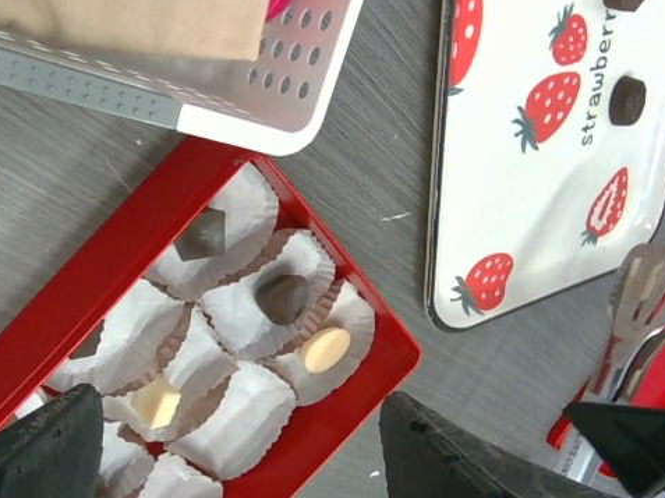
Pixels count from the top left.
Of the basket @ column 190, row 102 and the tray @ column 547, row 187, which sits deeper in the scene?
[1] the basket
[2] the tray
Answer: 2
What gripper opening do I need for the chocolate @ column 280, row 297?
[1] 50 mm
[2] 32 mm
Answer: 2
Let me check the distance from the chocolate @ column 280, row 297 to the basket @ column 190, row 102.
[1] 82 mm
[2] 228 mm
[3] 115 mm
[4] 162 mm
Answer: 4
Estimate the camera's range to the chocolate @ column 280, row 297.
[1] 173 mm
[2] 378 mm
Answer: 2
